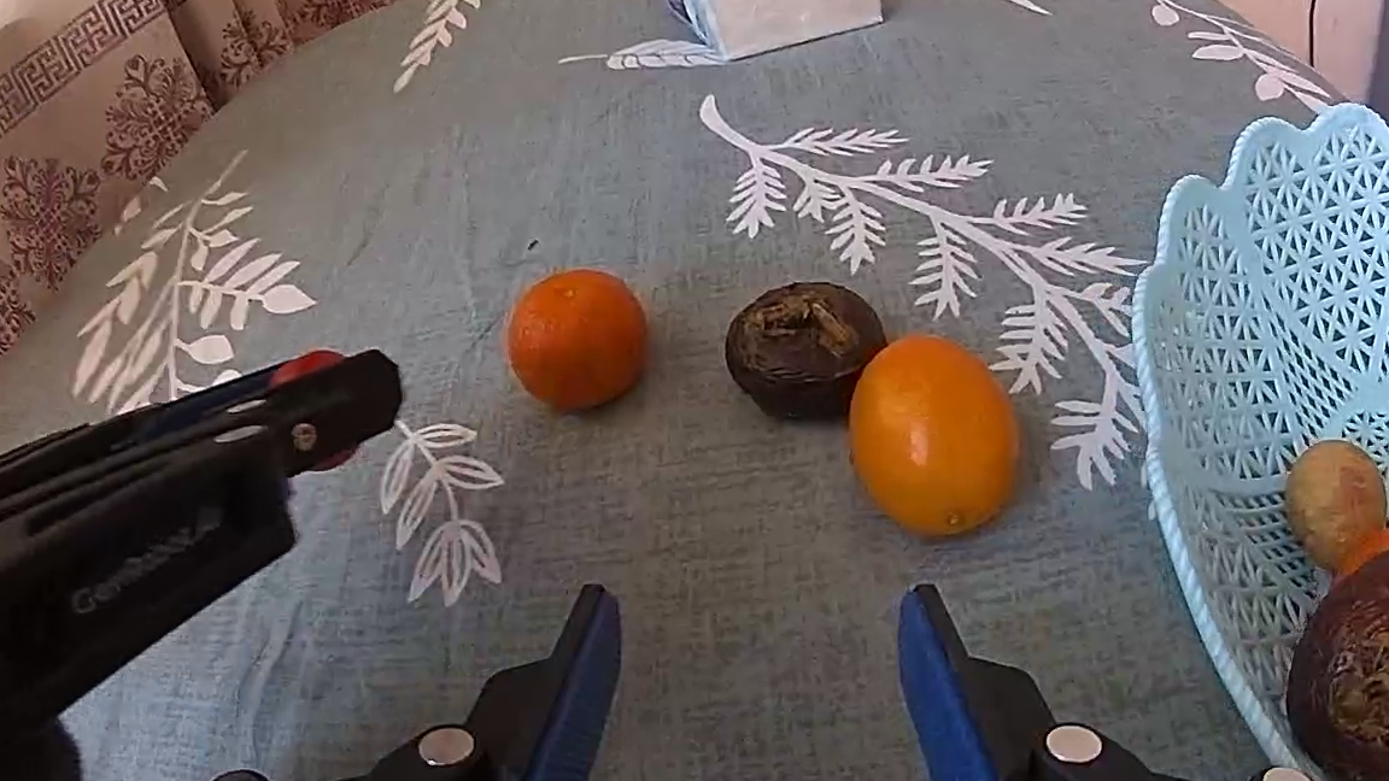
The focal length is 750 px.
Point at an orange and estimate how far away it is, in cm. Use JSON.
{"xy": [931, 427], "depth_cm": 14.7}
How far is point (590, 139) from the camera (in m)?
0.306
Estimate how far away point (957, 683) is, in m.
0.091
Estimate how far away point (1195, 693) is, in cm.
12.5
